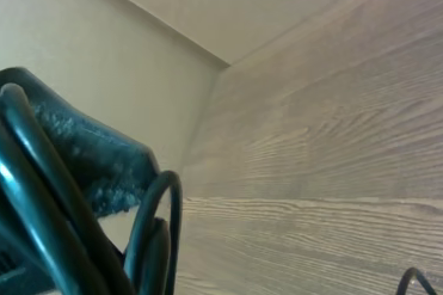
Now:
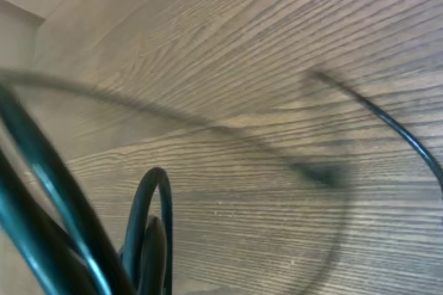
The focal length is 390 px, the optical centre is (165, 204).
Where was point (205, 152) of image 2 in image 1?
[402, 226]
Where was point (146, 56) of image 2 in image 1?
[342, 119]
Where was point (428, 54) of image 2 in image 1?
out of view
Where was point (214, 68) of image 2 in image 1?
[427, 145]
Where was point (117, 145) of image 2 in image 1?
[292, 196]
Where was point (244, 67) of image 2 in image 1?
out of view
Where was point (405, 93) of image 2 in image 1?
out of view
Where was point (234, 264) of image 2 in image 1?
out of view
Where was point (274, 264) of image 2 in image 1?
out of view
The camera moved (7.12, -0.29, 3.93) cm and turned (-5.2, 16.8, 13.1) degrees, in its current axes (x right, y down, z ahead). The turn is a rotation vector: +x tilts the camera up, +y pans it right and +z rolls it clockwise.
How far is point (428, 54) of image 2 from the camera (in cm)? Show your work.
Match in image 1: out of view, so can't triangulate
Estimated depth ≈ 24.9 cm
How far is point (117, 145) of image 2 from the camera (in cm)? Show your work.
Match in image 1: (292, 196)
Lens distortion: small
Without the rotation = (292, 196) rotated by (5.2, -16.8, -13.1) degrees = (166, 147)
Shift in x = 166 − 117 = 49 px
Pixels from centre = 166 − 165 = 1 px
Depth = (focal length × move right − pixels from centre × move ahead) ÷ shift = (390 × 7.12 − 1 × 3.93) ÷ 49 = (2776.8 − 3.93) ÷ 49 = 2772.87 ÷ 49 = 56.6 cm
